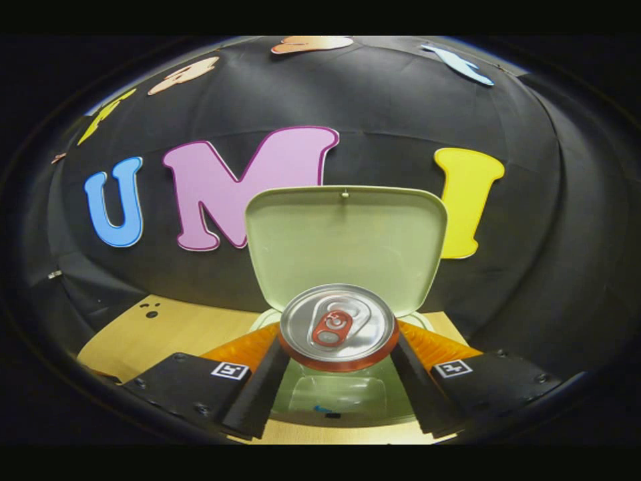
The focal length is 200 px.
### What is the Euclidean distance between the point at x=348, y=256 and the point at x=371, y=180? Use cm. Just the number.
19.6

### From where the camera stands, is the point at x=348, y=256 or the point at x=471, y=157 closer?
point at x=348, y=256

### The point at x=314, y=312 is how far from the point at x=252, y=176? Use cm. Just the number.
31.0

